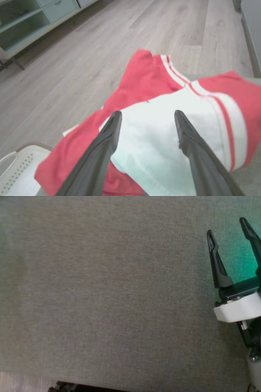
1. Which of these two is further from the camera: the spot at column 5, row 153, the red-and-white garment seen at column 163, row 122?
the spot at column 5, row 153
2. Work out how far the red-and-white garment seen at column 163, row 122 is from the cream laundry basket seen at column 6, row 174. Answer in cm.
around 64.5 centimetres
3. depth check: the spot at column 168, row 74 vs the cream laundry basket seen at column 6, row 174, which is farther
the cream laundry basket seen at column 6, row 174
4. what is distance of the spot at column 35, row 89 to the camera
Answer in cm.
around 105.2 centimetres
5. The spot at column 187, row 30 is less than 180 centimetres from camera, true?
yep
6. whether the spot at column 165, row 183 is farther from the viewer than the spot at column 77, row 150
nope
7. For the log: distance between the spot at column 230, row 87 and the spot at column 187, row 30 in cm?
around 117.5 centimetres
